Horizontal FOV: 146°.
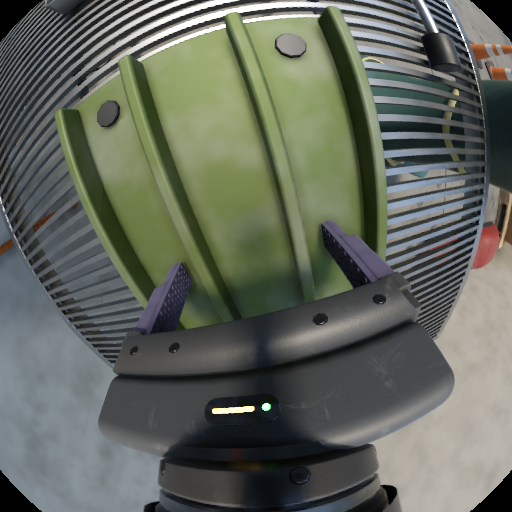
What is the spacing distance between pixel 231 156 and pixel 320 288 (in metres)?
0.137

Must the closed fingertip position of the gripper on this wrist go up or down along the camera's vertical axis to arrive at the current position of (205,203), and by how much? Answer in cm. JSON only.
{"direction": "up", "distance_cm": 3.5}

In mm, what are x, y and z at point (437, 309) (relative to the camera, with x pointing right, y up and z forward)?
(328, -97, 250)

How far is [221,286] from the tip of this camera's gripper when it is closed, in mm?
36

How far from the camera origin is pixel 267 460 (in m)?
0.024

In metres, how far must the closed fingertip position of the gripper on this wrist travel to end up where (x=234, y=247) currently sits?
0.015

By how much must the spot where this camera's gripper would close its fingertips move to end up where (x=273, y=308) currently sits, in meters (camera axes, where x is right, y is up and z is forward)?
(0.020, -0.053, 0.037)

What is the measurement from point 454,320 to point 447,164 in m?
1.772

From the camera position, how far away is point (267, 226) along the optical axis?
0.484ft

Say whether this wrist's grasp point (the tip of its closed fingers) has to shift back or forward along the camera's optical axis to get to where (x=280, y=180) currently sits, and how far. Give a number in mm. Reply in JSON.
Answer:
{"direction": "back", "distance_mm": 44}

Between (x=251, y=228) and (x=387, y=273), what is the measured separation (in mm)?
98

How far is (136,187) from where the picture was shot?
0.125 metres

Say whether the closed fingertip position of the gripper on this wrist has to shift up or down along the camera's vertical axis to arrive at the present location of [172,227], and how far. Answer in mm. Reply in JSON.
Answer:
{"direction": "up", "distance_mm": 20}

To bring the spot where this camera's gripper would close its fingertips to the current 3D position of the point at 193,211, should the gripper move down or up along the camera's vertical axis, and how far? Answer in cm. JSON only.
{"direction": "up", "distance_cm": 3.0}

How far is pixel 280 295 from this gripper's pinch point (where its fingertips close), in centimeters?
5.4

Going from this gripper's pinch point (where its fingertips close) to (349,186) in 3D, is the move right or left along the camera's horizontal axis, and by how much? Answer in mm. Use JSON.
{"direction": "right", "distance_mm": 73}

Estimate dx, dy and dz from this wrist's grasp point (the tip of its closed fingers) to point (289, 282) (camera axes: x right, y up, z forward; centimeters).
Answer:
(3.2, -2.5, 2.2)

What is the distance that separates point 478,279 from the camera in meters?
1.125

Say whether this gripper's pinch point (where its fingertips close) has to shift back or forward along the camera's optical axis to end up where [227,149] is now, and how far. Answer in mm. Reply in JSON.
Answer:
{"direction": "back", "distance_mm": 34}

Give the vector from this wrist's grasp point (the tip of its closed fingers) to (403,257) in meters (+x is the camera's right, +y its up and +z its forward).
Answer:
(0.166, -0.004, 0.029)
